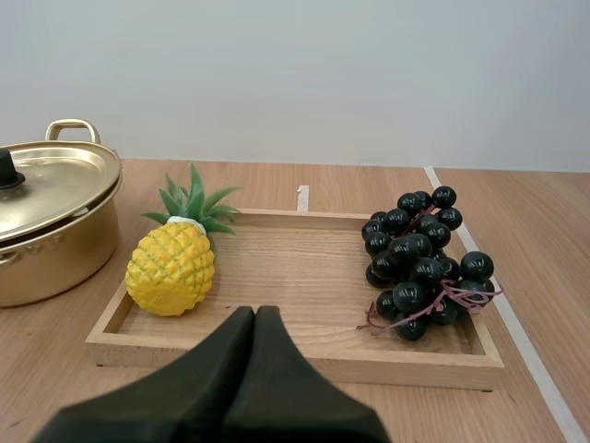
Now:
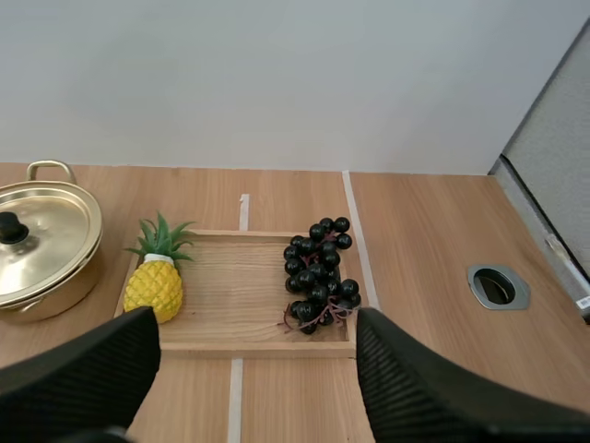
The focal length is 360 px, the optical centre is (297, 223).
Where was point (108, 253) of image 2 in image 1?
[126, 237]
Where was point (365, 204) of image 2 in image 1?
[462, 198]
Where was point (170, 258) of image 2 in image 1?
[201, 226]
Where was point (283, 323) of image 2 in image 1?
[367, 325]
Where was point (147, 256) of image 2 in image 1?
[170, 219]
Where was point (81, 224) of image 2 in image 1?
[92, 179]
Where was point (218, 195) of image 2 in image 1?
[271, 185]
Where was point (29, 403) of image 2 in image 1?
on the gripper
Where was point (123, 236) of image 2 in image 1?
[148, 221]
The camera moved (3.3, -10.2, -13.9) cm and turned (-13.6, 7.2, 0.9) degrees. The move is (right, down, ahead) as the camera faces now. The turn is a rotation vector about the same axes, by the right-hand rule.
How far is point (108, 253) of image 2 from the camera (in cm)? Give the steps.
Same point in image 1: (126, 237)
Lens distortion: small
With the camera's turn undone = (126, 237) rotated by (13.6, -7.2, -0.9) degrees = (62, 152)
Parallax in y = 152 - 253 = -101 px
Pixels from centre = 152 - 223 = -71 px
Depth = (focal length * move down - pixels from centre * move ahead) / parallax = (360 * (-10.2) - (-71) * (-13.9)) / (-101) = (-3672 - 986.9) / (-101) = -4658.9 / (-101) = 46.1 cm
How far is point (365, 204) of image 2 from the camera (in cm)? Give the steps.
Same point in image 1: (462, 198)
Lens distortion: small
With the camera's turn undone = (462, 198) rotated by (13.6, -7.2, -0.9) degrees = (415, 110)
Parallax in y = 110 - 204 = -94 px
Pixels from centre = 110 - 223 = -113 px
Depth = (focal length * move down - pixels from centre * move ahead) / parallax = (360 * (-10.2) - (-113) * (-13.9)) / (-94) = (-3672 - 1570.7) / (-94) = -5242.7 / (-94) = 55.8 cm
